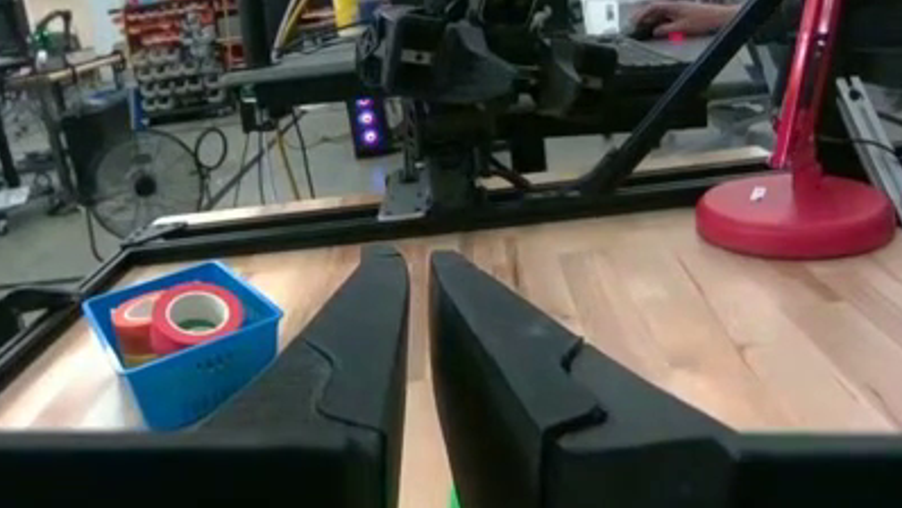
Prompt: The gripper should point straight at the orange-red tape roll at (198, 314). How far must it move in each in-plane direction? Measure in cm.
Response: left 11.4 centimetres, down 22.0 centimetres

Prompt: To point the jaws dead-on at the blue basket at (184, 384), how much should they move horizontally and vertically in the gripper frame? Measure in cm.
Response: left 11.3 centimetres, down 23.6 centimetres

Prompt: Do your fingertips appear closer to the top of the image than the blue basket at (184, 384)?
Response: yes

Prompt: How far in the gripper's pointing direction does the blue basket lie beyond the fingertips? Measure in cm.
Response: approximately 28.2 centimetres

